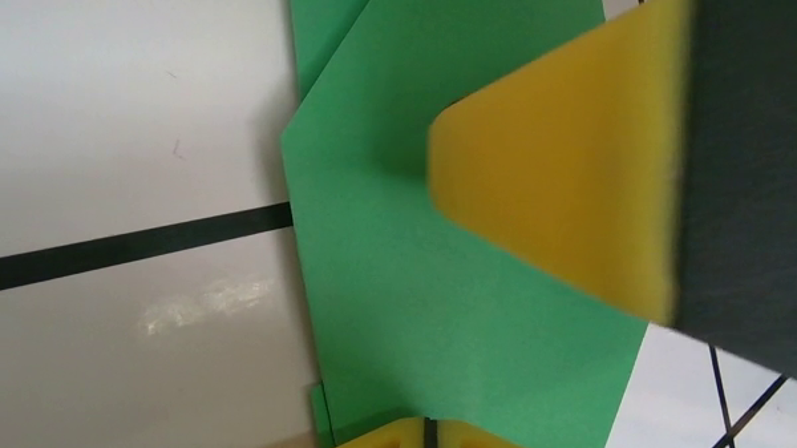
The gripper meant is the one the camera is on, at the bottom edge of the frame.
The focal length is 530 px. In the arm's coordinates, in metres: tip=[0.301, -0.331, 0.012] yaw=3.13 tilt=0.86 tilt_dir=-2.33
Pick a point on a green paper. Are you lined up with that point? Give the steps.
Green paper: pixel (439, 326)
Where the gripper would land, going straight down: (416, 443)
Gap right in the picture: about 0.005 m
Gap up in the picture: about 0.022 m
Picture right, in the arm's axes = (cos(yaw), sin(yaw)) = (cos(3.13), sin(3.13)) = (-1.000, 0.012)
Picture up, in the arm's axes = (-sin(yaw), cos(yaw)) = (-0.012, -1.000)
Move = gap right * picture right + gap up * picture up = 0.005 * (-1.000, 0.012) + 0.022 * (-0.012, -1.000) = (-0.005, -0.022) m
Target = tip + move = (0.301, -0.331) + (-0.005, -0.022) = (0.296, -0.353) m
Length of the move = sqrt((-0.005)^2 + (-0.022)^2) = 0.023 m
Lined up (within 0.02 m)? 0.023 >= 0.02, so no
